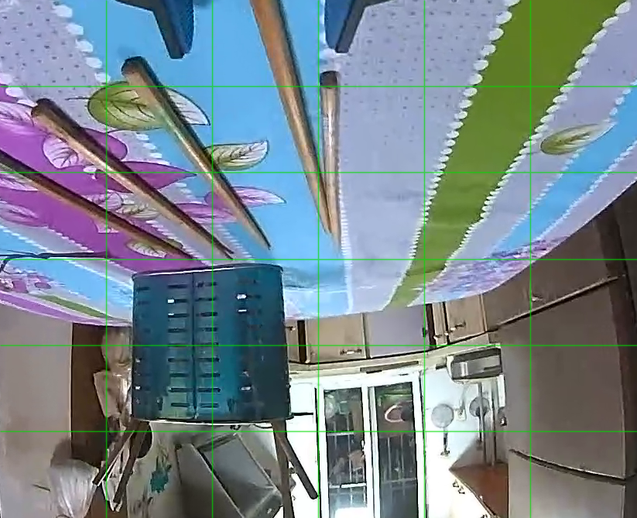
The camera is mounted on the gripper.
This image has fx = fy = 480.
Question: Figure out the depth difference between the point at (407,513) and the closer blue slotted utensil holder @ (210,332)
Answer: Approx. 2822 mm

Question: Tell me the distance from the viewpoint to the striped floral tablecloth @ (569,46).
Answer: Approx. 149 mm

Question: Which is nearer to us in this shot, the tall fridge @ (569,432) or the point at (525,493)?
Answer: The tall fridge @ (569,432)

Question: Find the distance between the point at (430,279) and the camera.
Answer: Approx. 547 mm

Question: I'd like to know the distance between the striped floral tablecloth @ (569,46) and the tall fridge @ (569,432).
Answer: Approx. 891 mm

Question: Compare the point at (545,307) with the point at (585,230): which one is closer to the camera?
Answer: The point at (585,230)

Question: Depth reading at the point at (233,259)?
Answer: Approx. 394 mm

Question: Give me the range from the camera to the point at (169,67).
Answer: Approx. 142 mm

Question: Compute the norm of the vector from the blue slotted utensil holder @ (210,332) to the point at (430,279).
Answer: Approx. 267 mm

